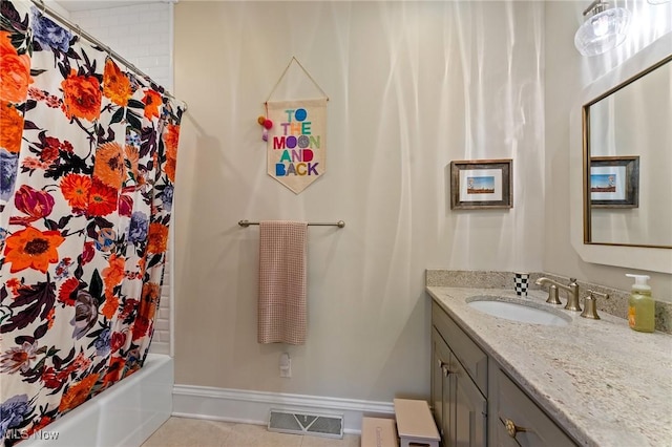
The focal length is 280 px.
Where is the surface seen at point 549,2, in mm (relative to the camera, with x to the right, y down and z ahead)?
(1183, -1223, 1554)

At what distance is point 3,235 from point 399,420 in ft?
5.65

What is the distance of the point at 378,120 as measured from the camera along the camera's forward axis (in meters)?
1.69

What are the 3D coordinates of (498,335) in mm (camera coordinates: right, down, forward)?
(506, 349, 875)

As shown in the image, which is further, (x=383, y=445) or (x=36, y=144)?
(x=383, y=445)

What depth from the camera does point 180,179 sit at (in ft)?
6.02

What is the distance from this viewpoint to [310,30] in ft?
5.69

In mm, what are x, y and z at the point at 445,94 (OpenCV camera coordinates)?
(644, -755, 1648)

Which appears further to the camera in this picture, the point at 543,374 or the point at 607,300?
the point at 607,300

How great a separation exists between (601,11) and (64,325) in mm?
2548

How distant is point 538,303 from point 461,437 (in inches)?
26.7

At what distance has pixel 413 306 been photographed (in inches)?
65.2

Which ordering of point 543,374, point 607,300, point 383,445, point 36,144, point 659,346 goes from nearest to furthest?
point 543,374 < point 659,346 < point 36,144 < point 607,300 < point 383,445

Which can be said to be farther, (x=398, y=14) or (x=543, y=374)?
(x=398, y=14)

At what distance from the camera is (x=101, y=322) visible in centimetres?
128

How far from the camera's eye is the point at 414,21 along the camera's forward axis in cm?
167

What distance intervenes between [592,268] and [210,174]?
82.7 inches

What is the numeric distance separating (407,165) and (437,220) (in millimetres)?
372

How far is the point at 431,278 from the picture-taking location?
64.2 inches

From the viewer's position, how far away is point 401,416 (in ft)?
4.65

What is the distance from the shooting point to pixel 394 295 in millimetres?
1667

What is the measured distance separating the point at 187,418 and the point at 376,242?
162 centimetres

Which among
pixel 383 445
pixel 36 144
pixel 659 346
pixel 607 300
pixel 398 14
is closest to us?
pixel 659 346
